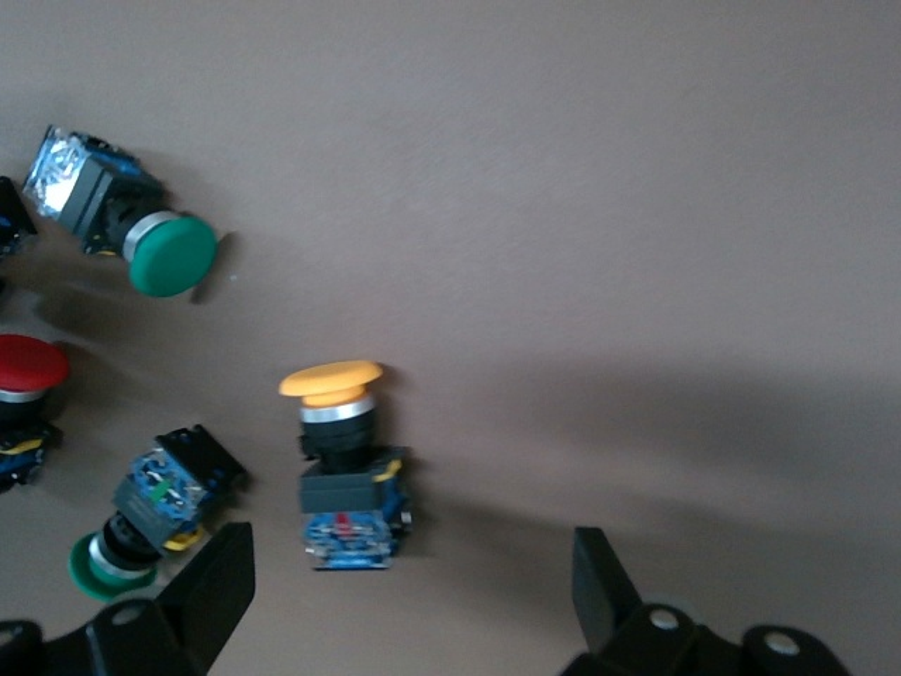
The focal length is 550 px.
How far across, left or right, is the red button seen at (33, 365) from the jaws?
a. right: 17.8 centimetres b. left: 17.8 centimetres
b. left: 17.8 centimetres

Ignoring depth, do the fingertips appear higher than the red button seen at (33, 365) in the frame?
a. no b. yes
a. no

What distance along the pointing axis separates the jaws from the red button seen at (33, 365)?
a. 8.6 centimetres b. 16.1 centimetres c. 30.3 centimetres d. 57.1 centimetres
a. 8.6 centimetres

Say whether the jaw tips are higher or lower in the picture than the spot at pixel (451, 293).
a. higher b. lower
b. lower

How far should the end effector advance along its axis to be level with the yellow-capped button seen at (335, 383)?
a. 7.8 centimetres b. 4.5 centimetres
b. 4.5 centimetres

